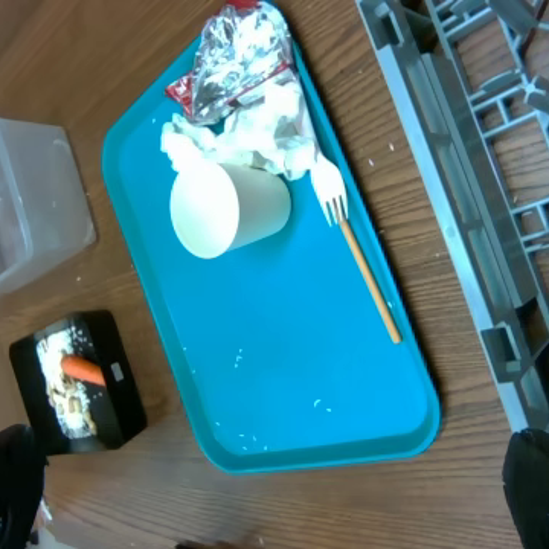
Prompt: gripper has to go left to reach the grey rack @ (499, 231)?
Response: No.

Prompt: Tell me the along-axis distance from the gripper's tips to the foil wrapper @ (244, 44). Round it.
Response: Depth-wise, along the approach, the foil wrapper @ (244, 44) lies in front of the fingers by 37 centimetres.

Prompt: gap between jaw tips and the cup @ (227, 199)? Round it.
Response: The cup @ (227, 199) lies roughly 29 centimetres from the fingertips.

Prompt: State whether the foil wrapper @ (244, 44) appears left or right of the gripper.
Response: The foil wrapper @ (244, 44) is positioned to the gripper's left.

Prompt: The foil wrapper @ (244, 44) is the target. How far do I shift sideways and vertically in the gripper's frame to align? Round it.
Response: To line the gripper up with the foil wrapper @ (244, 44) in its own frame, it should move 3 centimetres to the left and 7 centimetres up.

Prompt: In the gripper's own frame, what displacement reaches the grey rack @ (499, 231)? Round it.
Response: The fingertips will meet the grey rack @ (499, 231) after a gripper-frame move of 13 centimetres to the right, 3 centimetres down and 21 centimetres forward.

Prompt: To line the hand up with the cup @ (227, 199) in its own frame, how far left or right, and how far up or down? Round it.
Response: In the gripper's own frame, pointing the fingers straight at the cup @ (227, 199) calls for a shift of 4 centimetres to the left and 3 centimetres down.

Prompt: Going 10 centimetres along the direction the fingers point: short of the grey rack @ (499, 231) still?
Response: Yes.

